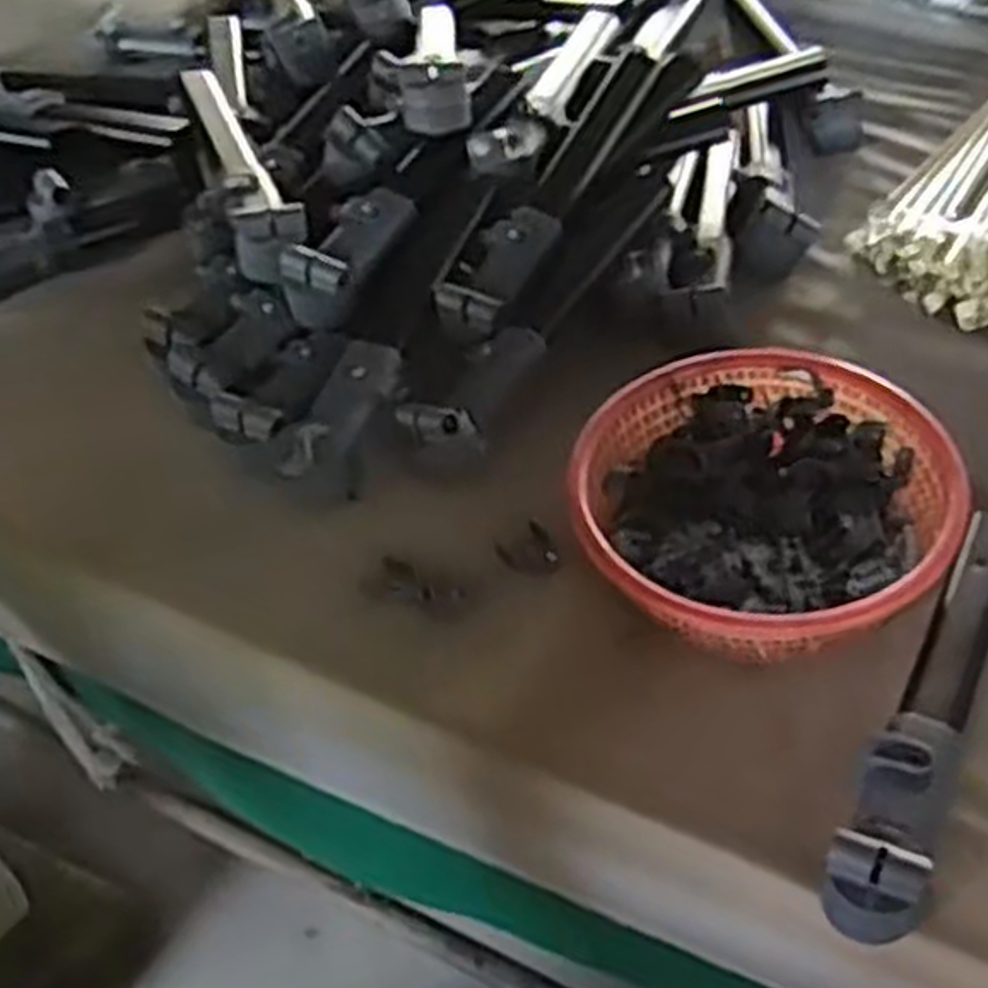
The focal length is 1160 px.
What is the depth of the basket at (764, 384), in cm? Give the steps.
Edge pixels: (567, 504), (973, 504)
Physical size ≈ 33.0 cm
Size in the image = 973 - 567 = 406 px
Distance = focal length × physical size / size in the image = 1160 × 33.0 / 406 = 94.3 cm
